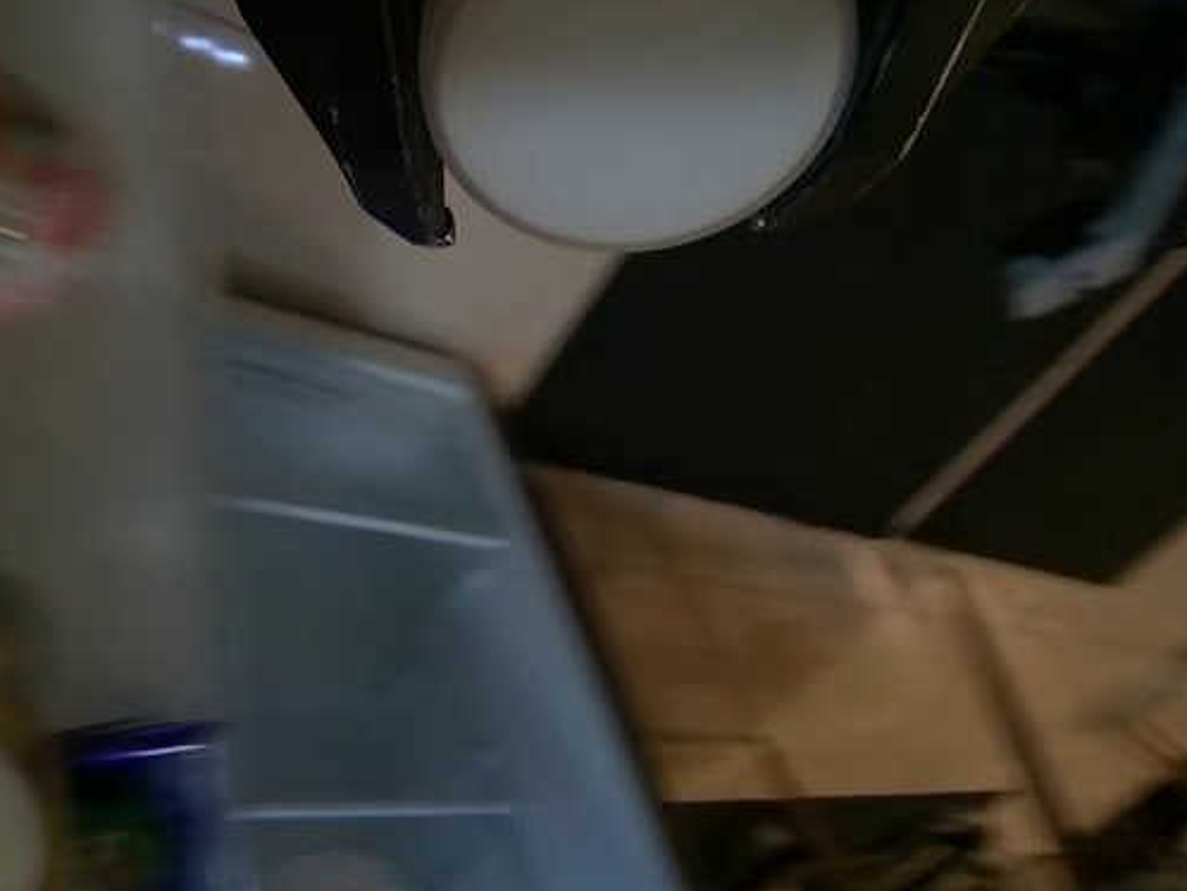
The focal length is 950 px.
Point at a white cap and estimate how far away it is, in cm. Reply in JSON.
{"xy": [642, 55], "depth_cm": 7.3}
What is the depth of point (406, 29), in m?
0.074
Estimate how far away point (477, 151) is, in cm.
7.8
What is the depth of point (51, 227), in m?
0.172
